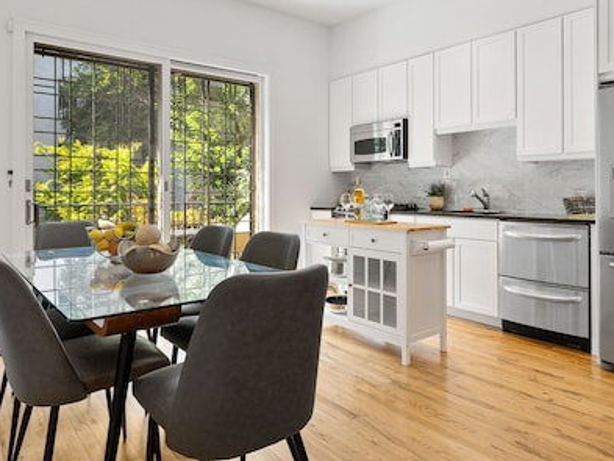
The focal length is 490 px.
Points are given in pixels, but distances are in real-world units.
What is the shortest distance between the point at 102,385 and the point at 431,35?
413 centimetres

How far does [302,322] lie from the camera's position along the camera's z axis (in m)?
1.31

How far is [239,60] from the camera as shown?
485 centimetres

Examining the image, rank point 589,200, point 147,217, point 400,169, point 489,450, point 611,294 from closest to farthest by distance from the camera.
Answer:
point 489,450
point 611,294
point 589,200
point 147,217
point 400,169

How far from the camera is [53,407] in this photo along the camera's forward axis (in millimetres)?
1603

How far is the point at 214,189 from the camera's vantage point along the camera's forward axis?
4.93 m

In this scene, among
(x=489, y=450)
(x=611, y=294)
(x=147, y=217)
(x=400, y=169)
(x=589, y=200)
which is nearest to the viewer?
(x=489, y=450)

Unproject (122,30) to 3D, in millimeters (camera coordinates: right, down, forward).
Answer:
(-1586, -1726, 4050)

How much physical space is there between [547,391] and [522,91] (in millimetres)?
2298

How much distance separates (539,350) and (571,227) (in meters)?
0.87

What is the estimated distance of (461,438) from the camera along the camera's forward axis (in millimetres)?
2247

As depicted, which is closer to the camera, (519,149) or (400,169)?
(519,149)

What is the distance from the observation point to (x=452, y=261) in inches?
163

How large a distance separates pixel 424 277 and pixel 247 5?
3413 mm

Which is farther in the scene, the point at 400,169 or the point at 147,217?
the point at 400,169

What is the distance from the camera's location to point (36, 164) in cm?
377

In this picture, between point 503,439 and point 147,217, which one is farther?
point 147,217

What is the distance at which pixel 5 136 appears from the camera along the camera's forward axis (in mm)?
3571

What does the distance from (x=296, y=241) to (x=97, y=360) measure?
3.35 ft

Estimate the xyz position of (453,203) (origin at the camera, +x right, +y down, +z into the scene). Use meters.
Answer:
(1.42, -0.27, 4.71)

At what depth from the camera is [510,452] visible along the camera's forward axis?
2.13 metres

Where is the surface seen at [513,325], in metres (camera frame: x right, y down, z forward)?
(1.56, 0.71, 3.78)

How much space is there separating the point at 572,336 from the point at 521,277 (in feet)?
1.64
